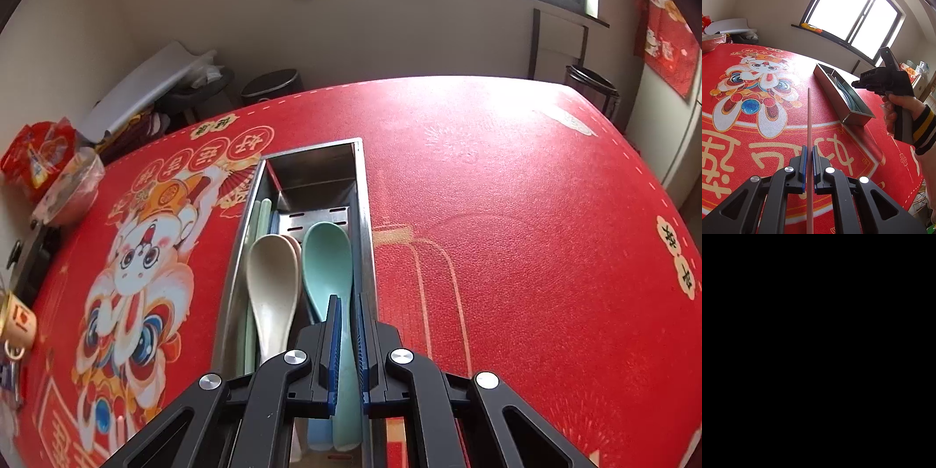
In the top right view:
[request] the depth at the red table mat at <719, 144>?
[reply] 0.094 meters
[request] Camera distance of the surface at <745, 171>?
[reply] 0.093 meters
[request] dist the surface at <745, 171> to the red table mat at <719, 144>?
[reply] 0.050 meters
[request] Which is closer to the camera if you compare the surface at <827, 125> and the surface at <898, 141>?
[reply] the surface at <827, 125>
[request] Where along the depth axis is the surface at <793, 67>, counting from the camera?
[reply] 0.369 meters
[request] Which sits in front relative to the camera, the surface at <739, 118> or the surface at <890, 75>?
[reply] the surface at <739, 118>
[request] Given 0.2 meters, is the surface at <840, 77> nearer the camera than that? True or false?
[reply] false
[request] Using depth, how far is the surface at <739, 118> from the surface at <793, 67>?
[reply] 0.299 meters
